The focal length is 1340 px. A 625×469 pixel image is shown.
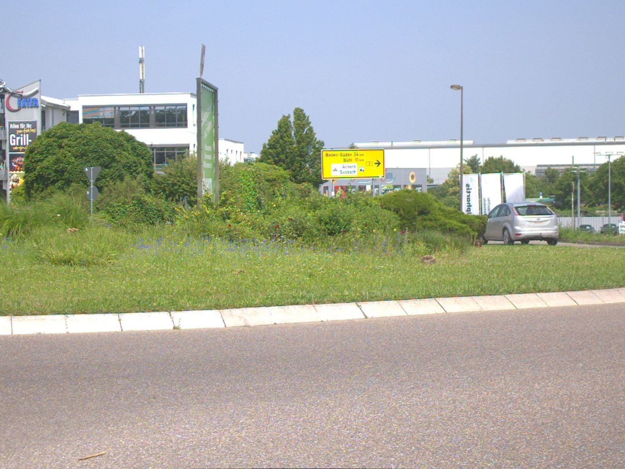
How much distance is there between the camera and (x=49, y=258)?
58.7 feet

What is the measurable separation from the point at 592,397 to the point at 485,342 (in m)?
2.73

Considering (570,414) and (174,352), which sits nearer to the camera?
(570,414)

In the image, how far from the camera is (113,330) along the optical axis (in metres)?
12.8

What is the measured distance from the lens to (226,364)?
34.5 feet

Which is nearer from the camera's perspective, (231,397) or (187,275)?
(231,397)

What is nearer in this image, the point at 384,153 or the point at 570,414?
the point at 570,414

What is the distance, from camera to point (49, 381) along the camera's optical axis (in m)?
9.77

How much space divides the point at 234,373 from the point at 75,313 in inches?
127

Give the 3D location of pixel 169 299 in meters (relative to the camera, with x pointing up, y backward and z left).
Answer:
(-0.66, -13.52, 1.45)

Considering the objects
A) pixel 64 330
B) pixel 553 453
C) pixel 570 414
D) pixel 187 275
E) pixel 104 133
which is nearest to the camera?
pixel 553 453

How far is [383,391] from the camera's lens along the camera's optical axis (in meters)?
9.41

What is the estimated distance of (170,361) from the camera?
1077 cm

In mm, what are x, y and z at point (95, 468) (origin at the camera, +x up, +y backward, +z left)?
(-1229, -7075, 1147)

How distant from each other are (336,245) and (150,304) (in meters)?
7.87

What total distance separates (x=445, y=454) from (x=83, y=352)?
4696mm

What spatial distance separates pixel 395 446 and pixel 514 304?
7.45 m

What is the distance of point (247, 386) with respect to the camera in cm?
951

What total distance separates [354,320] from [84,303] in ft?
8.91

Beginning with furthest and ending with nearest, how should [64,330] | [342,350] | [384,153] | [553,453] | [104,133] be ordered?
[104,133] → [384,153] → [64,330] → [342,350] → [553,453]

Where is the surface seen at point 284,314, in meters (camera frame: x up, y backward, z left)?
(-0.80, -13.42, 0.28)

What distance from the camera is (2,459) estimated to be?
732cm

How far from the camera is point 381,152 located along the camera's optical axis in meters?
50.4
